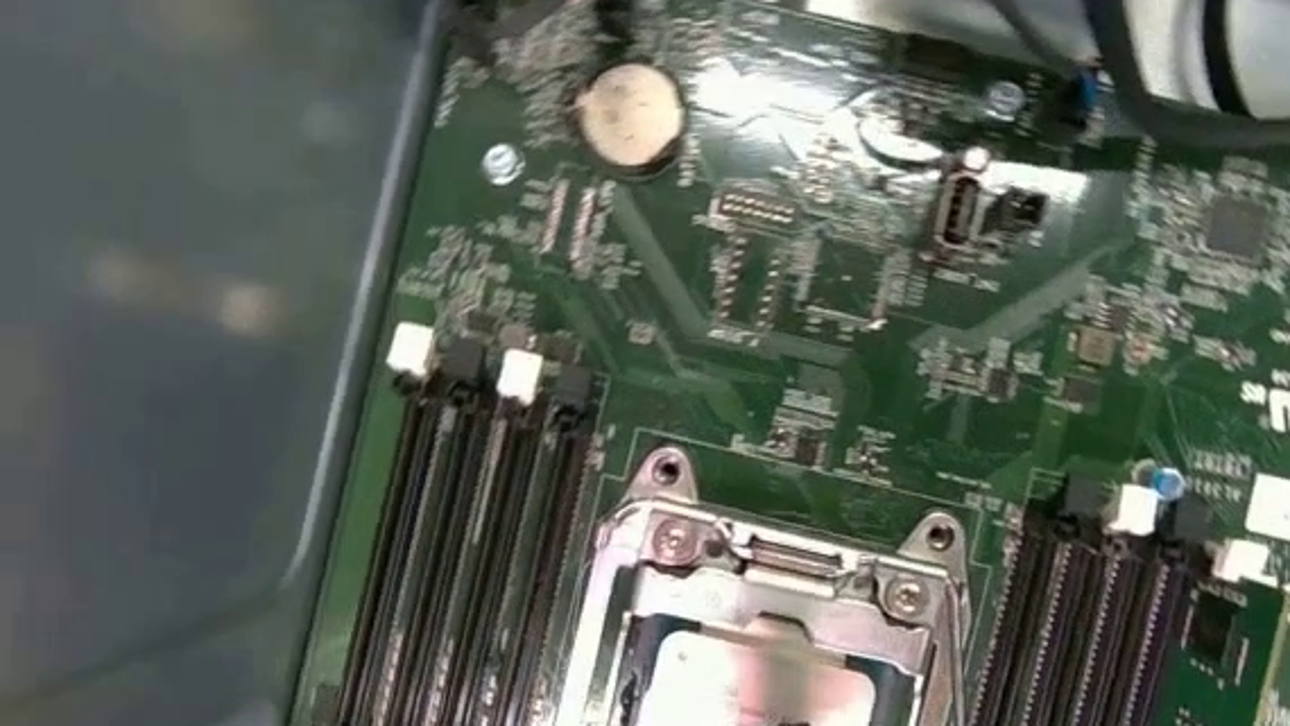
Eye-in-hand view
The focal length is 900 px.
> I need the width of the coin battery @ (630,114). (in cm) Just the number.
2.1
> The cpu cover @ (759,573) is how far from the camera (cm)? Just the number.
17.4
